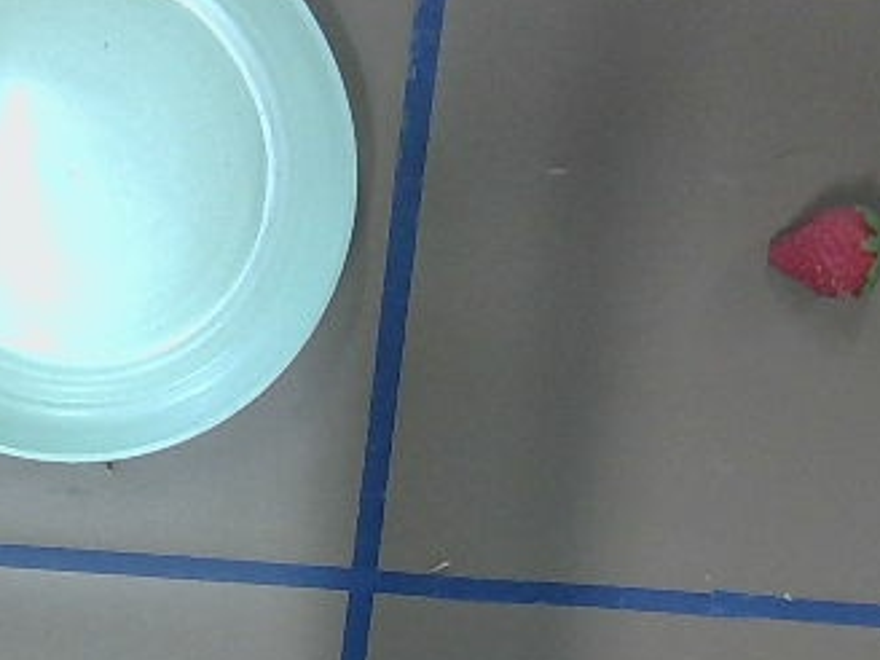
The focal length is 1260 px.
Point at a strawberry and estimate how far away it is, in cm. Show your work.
Location: (830, 253)
Edges: (826, 210), (826, 296)
Span in pixels = 296 - 210 = 86 px
Real span ~ 2.9 cm
Depth = focal length * real span / span in pixels = 1260 * 2.9 / 86 = 42.5 cm
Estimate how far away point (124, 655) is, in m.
0.500
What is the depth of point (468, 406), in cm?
46.4
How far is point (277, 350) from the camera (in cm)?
43.3
